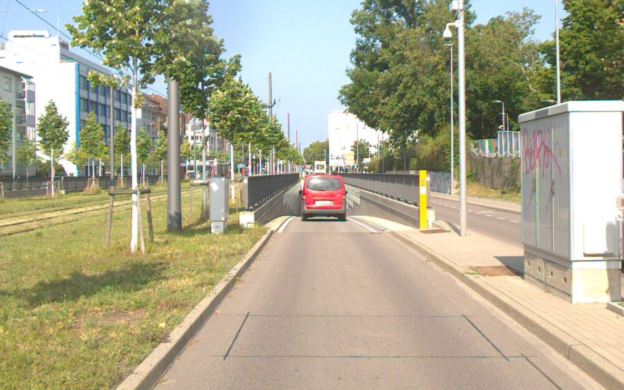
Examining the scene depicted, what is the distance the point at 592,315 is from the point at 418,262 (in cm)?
677

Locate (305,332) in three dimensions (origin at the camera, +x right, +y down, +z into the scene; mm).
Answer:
(-70, 1311, 8157)

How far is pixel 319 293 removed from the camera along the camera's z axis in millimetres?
10731

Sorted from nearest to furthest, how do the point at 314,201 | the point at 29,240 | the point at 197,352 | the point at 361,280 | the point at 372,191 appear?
the point at 197,352
the point at 361,280
the point at 29,240
the point at 314,201
the point at 372,191

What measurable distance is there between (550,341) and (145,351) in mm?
3653

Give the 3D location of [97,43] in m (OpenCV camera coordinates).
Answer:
(-4.12, -2.78, 15.59)

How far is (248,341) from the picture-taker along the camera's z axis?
7610 millimetres

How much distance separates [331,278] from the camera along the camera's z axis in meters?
12.3

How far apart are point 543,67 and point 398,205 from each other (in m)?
40.8

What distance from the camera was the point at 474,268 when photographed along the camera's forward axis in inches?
497

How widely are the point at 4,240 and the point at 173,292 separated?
494 inches

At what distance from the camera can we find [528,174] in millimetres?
10640

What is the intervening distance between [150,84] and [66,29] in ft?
5.83

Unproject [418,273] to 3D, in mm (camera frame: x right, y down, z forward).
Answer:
(1725, 1209, 13070)

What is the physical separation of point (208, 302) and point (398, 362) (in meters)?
3.05

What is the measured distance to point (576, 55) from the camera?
6308 cm

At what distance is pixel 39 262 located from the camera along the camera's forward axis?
48.1ft

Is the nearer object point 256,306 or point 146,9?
point 256,306

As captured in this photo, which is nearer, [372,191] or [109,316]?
[109,316]

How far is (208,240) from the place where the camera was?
1827cm

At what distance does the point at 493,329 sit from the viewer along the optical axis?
822 centimetres

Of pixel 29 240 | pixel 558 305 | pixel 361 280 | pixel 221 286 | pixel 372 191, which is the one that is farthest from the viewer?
pixel 372 191

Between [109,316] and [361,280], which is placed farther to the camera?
[361,280]
